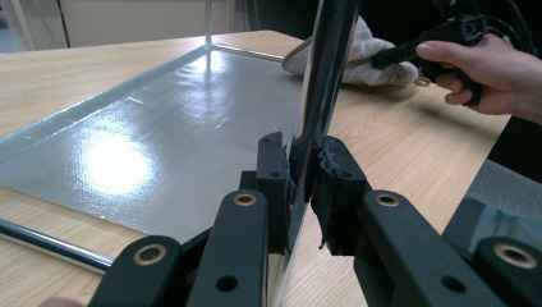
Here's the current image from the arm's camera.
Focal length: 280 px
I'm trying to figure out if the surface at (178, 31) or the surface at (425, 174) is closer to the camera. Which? The surface at (425, 174)
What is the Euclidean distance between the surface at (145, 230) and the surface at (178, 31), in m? Approx. 1.805 m
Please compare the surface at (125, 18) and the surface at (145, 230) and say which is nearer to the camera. The surface at (145, 230)
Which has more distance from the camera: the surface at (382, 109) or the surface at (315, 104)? The surface at (382, 109)
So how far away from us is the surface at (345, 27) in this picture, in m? Approx. 0.076 m
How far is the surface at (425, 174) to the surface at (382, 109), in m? Approx. 0.153 m
